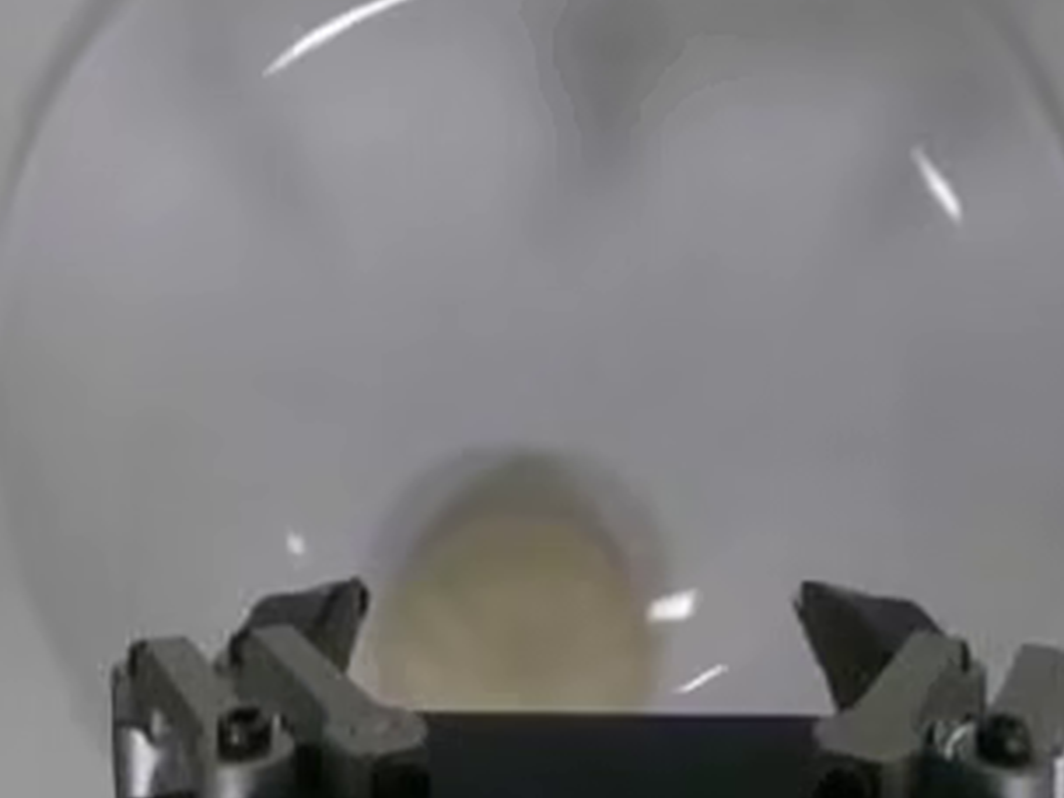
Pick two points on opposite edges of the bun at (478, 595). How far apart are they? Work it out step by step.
Actual span: about 7.5 cm
Edge pixels: (390, 595), (642, 595)
Span in pixels = 642 - 390 = 252 px
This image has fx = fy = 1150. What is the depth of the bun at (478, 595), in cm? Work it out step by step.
Depth = focal length * actual span / span in pixels = 1150 * 7.5 / 252 = 34.2 cm
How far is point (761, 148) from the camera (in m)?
0.34
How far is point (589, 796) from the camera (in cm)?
14.9
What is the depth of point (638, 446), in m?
0.34
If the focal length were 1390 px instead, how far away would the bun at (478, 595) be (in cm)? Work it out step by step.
Depth = focal length * actual span / span in pixels = 1390 * 7.5 / 252 = 41.4 cm
